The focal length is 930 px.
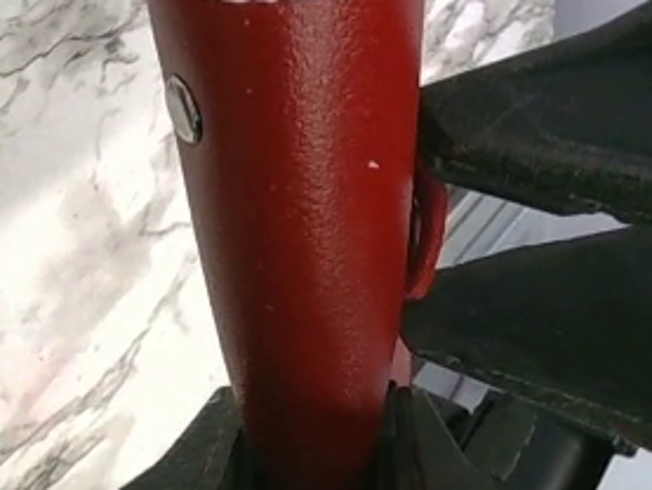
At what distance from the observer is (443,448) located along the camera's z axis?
110 mm

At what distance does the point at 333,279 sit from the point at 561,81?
0.04 metres

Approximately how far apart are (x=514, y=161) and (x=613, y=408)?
4.6 cm

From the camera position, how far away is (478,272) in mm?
152

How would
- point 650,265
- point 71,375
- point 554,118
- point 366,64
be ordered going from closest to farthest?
1. point 366,64
2. point 554,118
3. point 650,265
4. point 71,375

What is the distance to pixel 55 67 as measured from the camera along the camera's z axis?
26.1cm

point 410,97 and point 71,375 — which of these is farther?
point 71,375

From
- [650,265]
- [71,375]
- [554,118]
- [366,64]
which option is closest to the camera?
[366,64]

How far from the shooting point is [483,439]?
42.3 centimetres

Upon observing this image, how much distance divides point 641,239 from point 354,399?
2.83 inches

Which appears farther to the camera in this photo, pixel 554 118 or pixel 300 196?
pixel 554 118

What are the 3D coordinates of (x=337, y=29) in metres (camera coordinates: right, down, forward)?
(0.001, -0.019, 0.082)

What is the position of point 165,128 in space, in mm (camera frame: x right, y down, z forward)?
(-52, -38, 309)

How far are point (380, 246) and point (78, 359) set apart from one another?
0.754ft

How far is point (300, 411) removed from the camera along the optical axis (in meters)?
0.11

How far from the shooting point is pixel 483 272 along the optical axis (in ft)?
0.50

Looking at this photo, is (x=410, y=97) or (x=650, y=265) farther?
(x=650, y=265)

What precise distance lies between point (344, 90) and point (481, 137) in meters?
0.04

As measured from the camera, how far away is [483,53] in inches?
20.39

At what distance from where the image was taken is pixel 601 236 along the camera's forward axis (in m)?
0.16

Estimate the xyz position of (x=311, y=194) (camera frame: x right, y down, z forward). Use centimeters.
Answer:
(-0.1, -0.5, 9.1)

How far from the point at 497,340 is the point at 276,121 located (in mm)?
70

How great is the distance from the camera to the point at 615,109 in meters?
0.12
